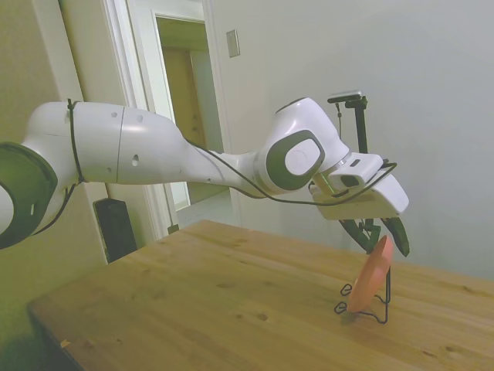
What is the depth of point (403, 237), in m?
0.548
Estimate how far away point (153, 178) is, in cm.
42.1
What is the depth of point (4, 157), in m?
0.315
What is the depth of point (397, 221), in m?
0.538
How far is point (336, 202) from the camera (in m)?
0.599
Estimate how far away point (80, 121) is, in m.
0.367
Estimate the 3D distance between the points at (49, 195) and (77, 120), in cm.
9.5
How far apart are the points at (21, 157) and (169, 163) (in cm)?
16.4
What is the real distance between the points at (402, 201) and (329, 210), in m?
0.164
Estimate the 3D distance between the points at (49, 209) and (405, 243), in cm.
56.6
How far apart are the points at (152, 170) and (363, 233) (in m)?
0.451
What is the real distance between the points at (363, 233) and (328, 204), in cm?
9.7
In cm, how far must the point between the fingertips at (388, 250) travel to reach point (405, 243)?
5.5
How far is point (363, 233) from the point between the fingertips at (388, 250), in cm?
5.6
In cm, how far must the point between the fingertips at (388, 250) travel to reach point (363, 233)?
5.8
